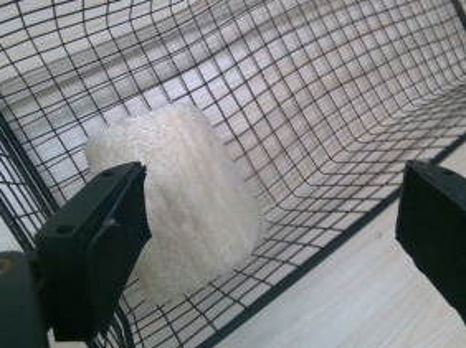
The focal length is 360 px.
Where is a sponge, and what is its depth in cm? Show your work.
Location: (205, 216)
Edge pixels: (144, 114), (212, 279)
Span in the image = √((212 − 144)² + (279 − 114)²) = 178 px
Real span ≈ 7.5 cm
Depth = focal length × real span / span in the image = 360 × 7.5 / 178 = 15.2 cm
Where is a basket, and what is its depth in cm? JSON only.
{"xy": [346, 65], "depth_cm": 26.6}
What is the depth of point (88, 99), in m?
0.198
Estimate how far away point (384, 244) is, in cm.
25.8
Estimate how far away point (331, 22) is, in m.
0.265
